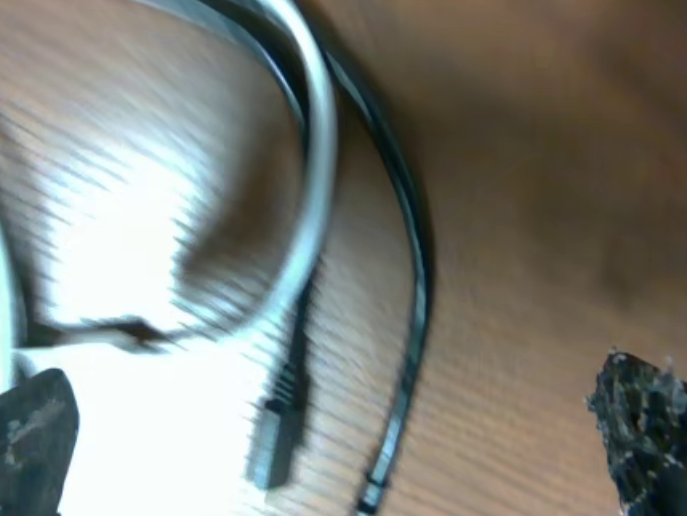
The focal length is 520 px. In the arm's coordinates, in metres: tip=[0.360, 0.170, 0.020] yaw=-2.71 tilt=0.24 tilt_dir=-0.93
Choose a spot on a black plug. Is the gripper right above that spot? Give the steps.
Black plug: pixel (279, 435)
Spot straight below the gripper: (328, 352)
Offset right in the picture ≈ -0.012 m
Offset up in the picture ≈ -0.024 m
Picture right, in the arm's axes = (cos(yaw), sin(yaw)) = (cos(-2.71), sin(-2.71)) = (-0.908, -0.418)
Picture up, in the arm's axes = (-sin(yaw), cos(yaw)) = (0.418, -0.908)
Move = offset right × picture right + offset up × picture up = -0.012 × (-0.908, -0.418) + (-0.024) × (0.418, -0.908) = (0.001, 0.027) m
Target = tip + move = (0.360, 0.170) + (0.001, 0.027) = (0.361, 0.197) m
Length of the move = √(0.001² + 0.027²) = 0.027 m
Lined up (within 0.02 m)? 0.027 ≥ 0.02, so no
